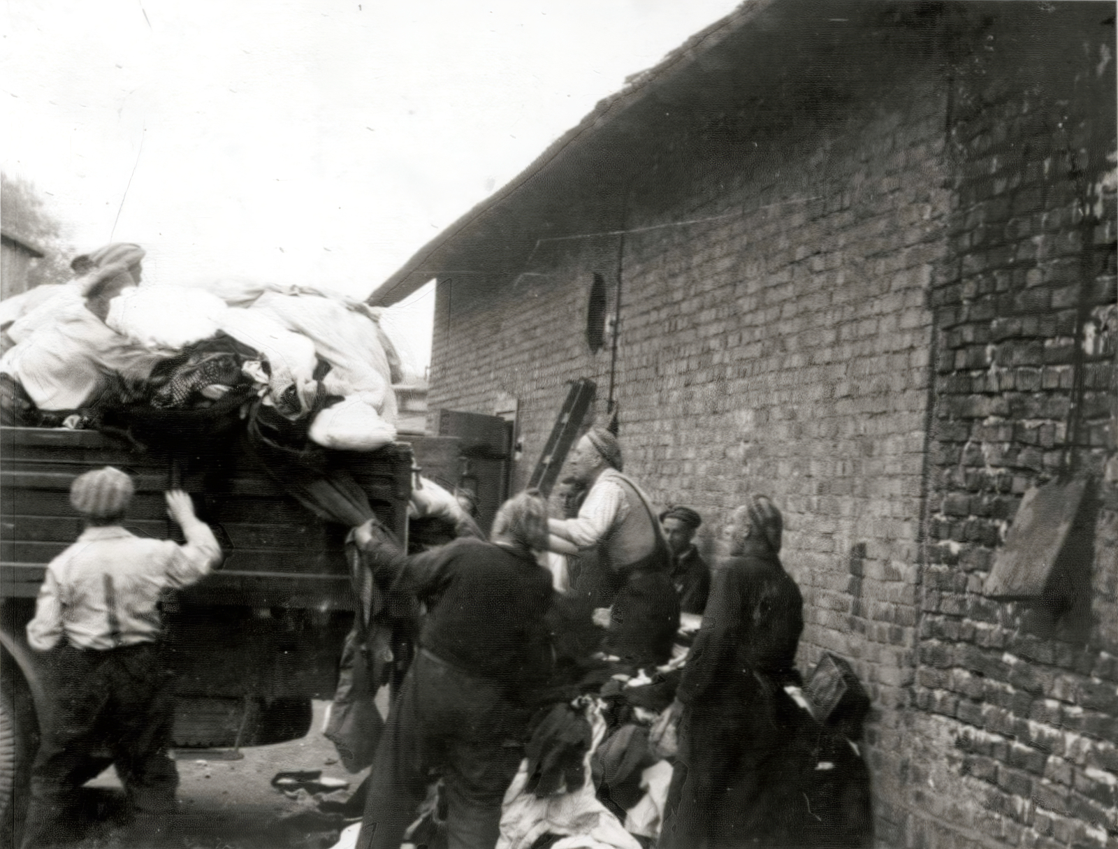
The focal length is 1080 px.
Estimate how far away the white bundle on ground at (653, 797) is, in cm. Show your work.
Opposite edges: (661, 759), (645, 837)
Actual size ≈ 34.9 cm
Apparent size = √((661 - 645)² + (837 - 759)²) = 80 px
Distance = focal length × actual size / apparent size = 1080 × 34.9 / 80 = 471.1 cm
